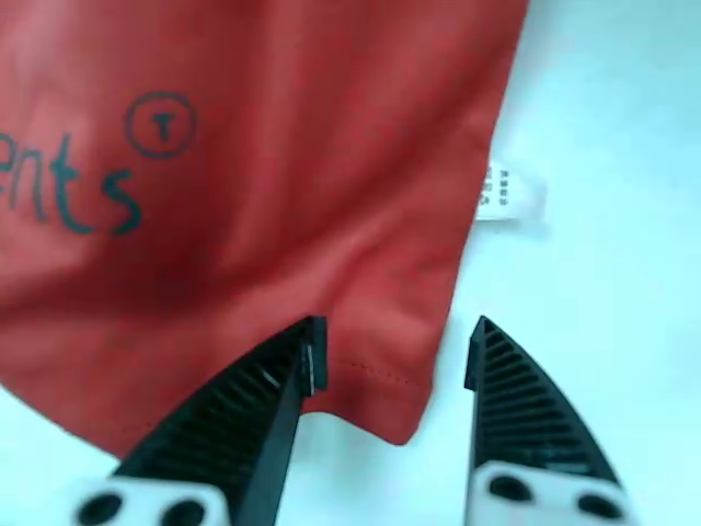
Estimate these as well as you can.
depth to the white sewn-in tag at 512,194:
12.0cm.
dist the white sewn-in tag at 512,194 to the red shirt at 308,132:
5.1cm.
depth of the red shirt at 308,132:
11.1cm.
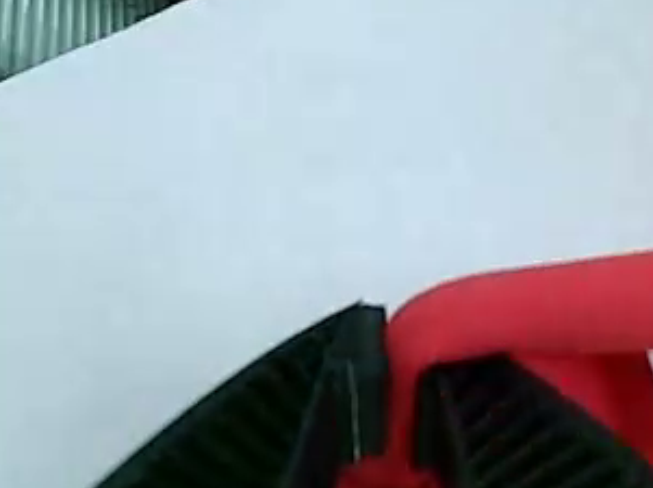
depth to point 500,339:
12.7cm.
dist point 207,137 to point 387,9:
6.9cm.
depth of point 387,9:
29.7cm.
